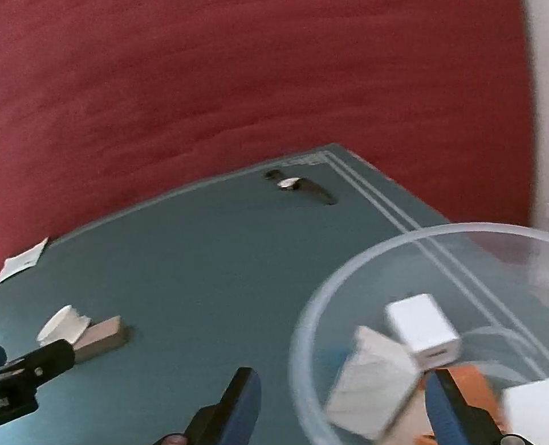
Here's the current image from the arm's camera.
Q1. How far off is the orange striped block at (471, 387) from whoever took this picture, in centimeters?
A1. 13.1 centimeters

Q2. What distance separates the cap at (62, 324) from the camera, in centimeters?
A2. 27.6 centimeters

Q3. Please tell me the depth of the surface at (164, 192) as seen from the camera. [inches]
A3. 26.1 inches

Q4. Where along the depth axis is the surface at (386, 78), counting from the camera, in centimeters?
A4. 62.3 centimeters

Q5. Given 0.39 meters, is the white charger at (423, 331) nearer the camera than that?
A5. yes

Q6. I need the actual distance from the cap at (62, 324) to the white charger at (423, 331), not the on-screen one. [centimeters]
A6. 30.3 centimeters

